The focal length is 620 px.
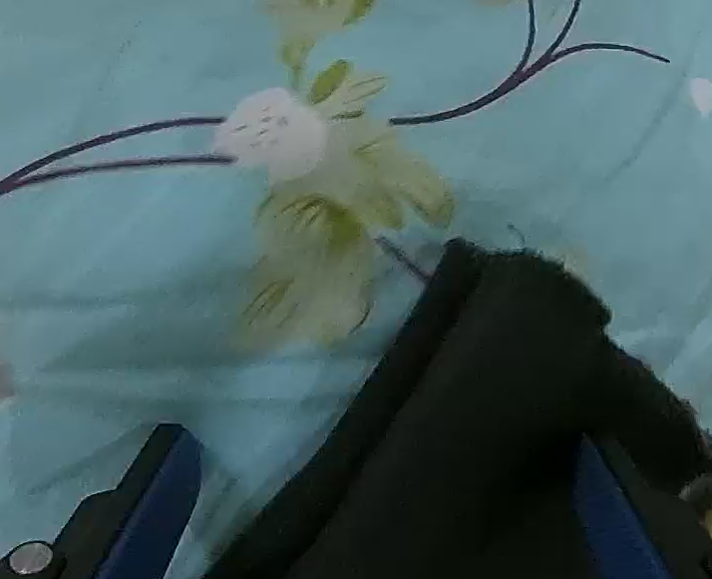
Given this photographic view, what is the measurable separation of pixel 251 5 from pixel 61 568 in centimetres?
11.3

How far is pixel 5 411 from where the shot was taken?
0.357ft

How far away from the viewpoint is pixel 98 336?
11.4cm

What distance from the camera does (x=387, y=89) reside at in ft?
0.435

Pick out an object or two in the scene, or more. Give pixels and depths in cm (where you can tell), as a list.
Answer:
- pants (396,559)
- light-blue flowered bed sheet (196,20): 11.6 cm

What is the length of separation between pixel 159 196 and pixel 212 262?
0.055 feet

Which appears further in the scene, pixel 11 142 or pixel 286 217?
pixel 286 217

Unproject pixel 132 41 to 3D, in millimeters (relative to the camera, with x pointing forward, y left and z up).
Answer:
(111, 46, 49)

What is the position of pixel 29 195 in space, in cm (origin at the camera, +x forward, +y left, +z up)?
(10.7, 6.3, 1.8)

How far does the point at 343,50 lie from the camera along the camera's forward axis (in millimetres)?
129

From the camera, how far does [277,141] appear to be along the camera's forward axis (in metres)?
0.125

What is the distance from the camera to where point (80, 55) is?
108 millimetres

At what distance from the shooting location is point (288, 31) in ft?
0.407

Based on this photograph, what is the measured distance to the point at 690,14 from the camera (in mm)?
165

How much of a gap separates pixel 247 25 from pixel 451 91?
0.162 feet

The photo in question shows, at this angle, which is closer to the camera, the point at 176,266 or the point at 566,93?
the point at 176,266

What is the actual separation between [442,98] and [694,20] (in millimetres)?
104
